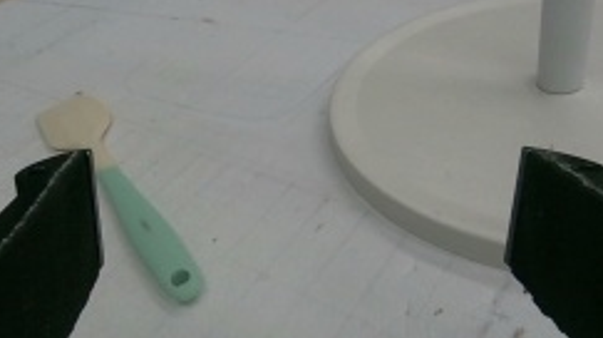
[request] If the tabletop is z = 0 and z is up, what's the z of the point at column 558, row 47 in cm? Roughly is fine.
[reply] 3
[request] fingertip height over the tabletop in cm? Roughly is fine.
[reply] 9
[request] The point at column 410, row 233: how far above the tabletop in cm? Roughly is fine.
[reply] 0
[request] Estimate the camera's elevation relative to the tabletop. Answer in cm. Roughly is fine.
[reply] 16
